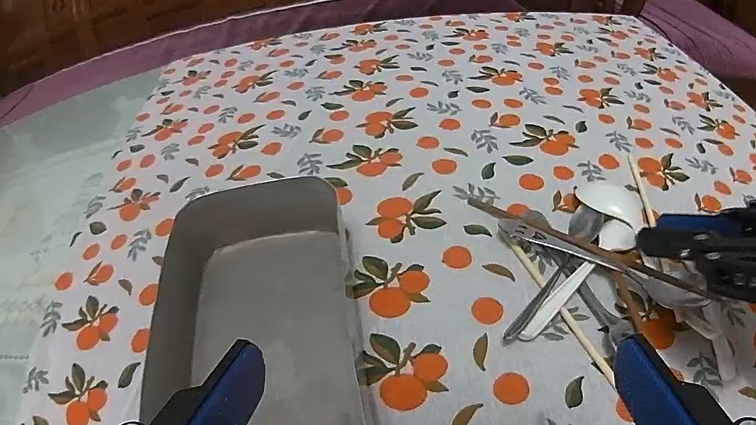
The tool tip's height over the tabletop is 12.7 centimeters.
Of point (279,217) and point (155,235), point (155,235) is lower.
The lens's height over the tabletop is 24.5 centimeters.
